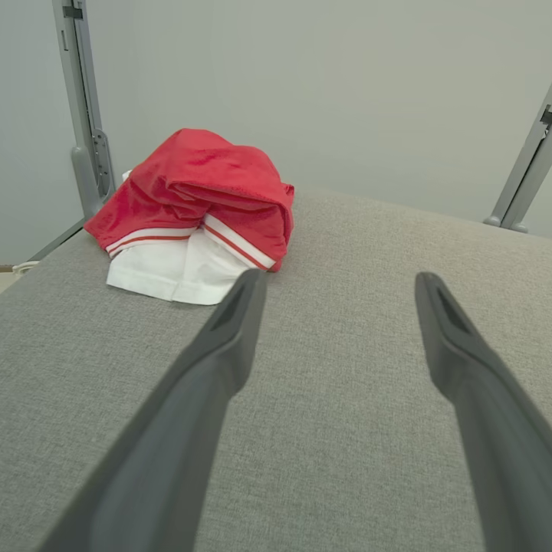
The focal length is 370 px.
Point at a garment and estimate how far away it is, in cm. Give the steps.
Pixel: (194, 223)
Endpoints: (126, 289), (270, 162)
Apparent span = sqrt((270 - 126)^2 + (289 - 162)^2) = 192 px
Actual span ≈ 16.3 cm
Distance = focal length * actual span / apparent span = 370 * 16.3 / 192 = 31.4 cm
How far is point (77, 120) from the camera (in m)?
0.758
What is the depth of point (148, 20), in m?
0.748
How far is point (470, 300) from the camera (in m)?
0.363
